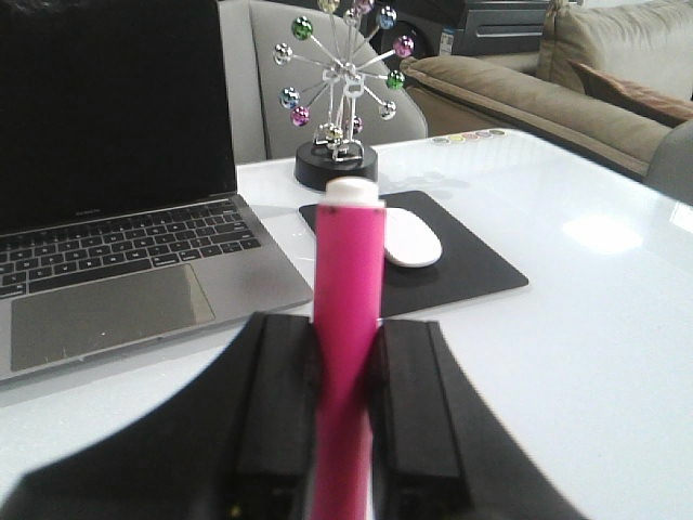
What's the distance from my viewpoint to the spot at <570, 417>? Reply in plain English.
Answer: The spot at <570, 417> sits 36.4 cm from the camera.
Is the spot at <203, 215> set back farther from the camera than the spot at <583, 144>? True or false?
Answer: false
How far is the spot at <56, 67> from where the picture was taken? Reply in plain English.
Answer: The spot at <56, 67> sits 48.0 cm from the camera.
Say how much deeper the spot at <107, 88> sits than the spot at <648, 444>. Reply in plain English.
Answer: Subtracting the depth of the spot at <648, 444> from that of the spot at <107, 88> gives 15.6 cm.
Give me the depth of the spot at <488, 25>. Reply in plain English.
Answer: The picture puts the spot at <488, 25> at a depth of 183.4 cm.
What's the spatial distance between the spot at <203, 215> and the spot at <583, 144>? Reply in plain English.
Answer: The segment joining the spot at <203, 215> and the spot at <583, 144> has a length of 97.2 cm.
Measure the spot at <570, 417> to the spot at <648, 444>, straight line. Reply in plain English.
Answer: A straight line from the spot at <570, 417> to the spot at <648, 444> would be 4.8 cm long.
